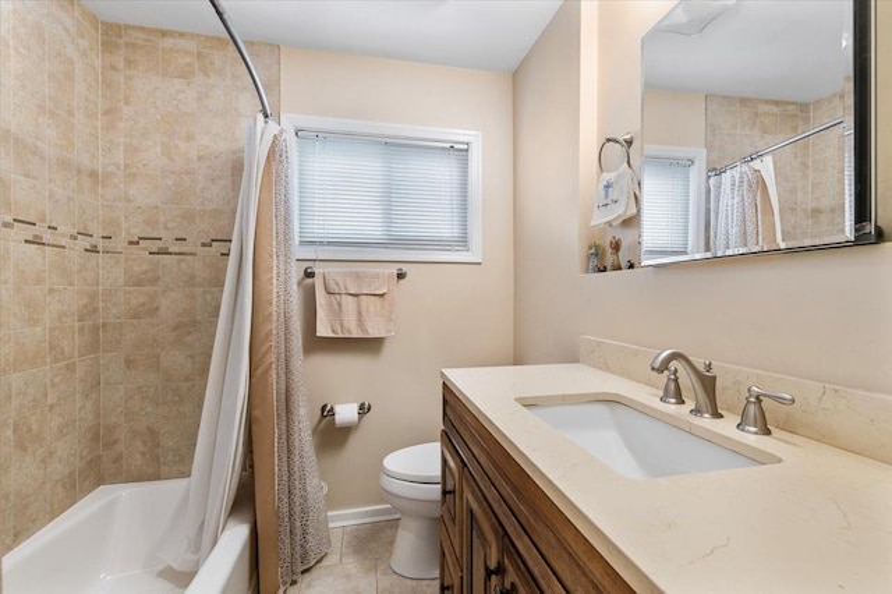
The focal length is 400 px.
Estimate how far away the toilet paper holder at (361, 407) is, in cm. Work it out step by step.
Edge pixels: (320, 410), (371, 408)
True size: about 25.4 cm
Apparent size = sqrt((371 - 320)^2 + (410 - 408)^2) = 51 px
Depth = focal length * true size / apparent size = 400 * 25.4 / 51 = 199.2 cm
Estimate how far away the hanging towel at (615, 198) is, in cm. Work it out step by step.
Edge pixels: (620, 165), (620, 223)
True size: about 19.7 cm
Apparent size = 223 - 165 = 58 px
Depth = focal length * true size / apparent size = 400 * 19.7 / 58 = 135.9 cm
